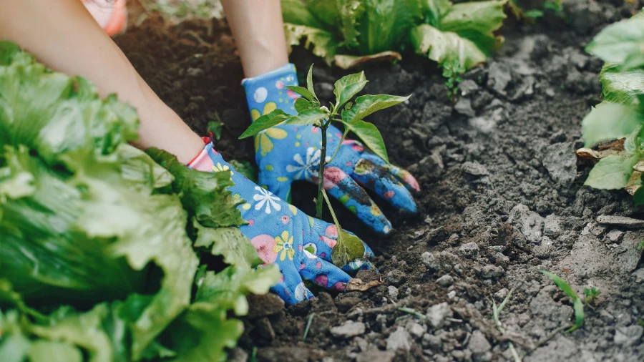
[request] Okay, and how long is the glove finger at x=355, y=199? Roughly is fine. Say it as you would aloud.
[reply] nine centimetres
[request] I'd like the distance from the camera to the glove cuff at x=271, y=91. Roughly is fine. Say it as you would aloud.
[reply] seventy-one centimetres
